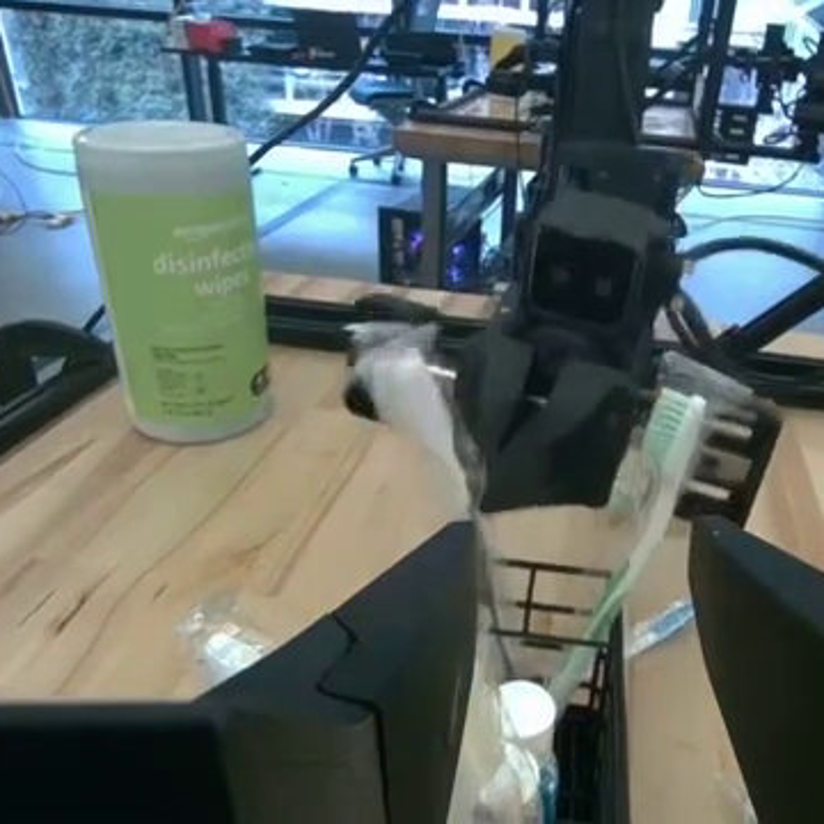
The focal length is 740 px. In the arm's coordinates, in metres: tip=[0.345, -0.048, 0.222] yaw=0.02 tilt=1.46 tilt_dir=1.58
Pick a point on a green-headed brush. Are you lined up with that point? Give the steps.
Green-headed brush: at (669, 436)
Going straight down, the gripper lands: below the image
Offset right in the image ~ 0.039 m
Offset up in the image ~ 0.118 m
Image right, in the arm's axes = (cos(yaw), sin(yaw)) = (cos(0.02), sin(0.02)) = (1.000, 0.020)
Image up, in the arm's axes = (-sin(yaw), cos(yaw)) = (-0.020, 1.000)
Move = offset right * image right + offset up * image up = 0.039 * (1.000, 0.020) + 0.118 * (-0.020, 1.000) = (0.037, 0.119) m
Target = tip + move = (0.345, -0.048) + (0.037, 0.119) = (0.382, 0.071) m
Distance to move = sqrt(0.037**2 + 0.119**2) = 0.125 m
Lined up (within 0.02 m)? 0.125 >= 0.02, so no
